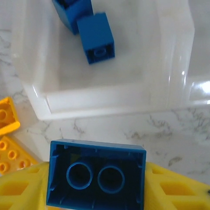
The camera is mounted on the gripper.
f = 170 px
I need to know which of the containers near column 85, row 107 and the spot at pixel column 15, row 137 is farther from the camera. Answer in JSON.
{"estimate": "spot at pixel column 15, row 137"}

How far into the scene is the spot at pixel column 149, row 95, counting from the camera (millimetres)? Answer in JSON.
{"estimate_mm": 151}

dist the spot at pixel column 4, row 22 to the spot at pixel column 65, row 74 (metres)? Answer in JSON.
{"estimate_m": 0.127}

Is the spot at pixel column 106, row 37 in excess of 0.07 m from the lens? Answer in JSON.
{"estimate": true}

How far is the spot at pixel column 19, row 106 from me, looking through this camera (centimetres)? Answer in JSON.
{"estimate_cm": 19.9}

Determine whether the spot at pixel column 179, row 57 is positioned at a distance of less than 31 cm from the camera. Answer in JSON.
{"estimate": true}

